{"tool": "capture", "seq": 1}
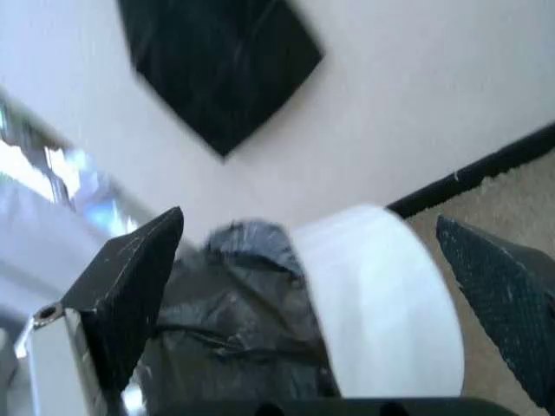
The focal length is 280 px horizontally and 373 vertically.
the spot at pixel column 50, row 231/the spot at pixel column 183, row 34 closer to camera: The spot at pixel column 183, row 34
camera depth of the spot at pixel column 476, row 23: 17.3 in
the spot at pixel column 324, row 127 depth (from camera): 24.3 in
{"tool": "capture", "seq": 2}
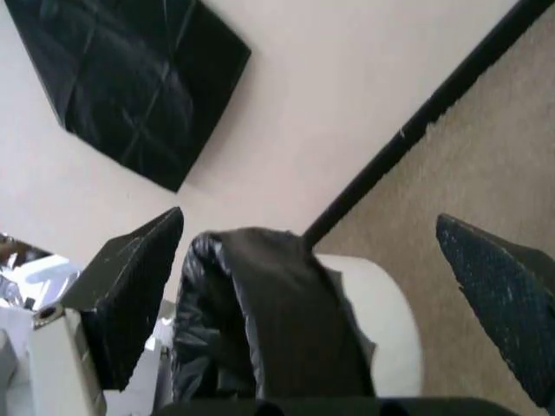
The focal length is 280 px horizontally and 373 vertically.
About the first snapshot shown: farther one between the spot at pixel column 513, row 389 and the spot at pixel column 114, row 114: The spot at pixel column 114, row 114
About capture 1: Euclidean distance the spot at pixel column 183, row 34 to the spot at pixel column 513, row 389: 28.0 in
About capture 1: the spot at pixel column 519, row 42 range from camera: 17.5 in
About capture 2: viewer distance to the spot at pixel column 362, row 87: 22.9 in
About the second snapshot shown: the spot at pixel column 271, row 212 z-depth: 29.9 in
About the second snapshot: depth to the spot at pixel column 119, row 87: 19.8 in
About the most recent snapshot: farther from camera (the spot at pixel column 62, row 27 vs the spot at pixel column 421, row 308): The spot at pixel column 421, row 308
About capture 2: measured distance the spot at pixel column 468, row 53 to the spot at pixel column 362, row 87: 8.4 in
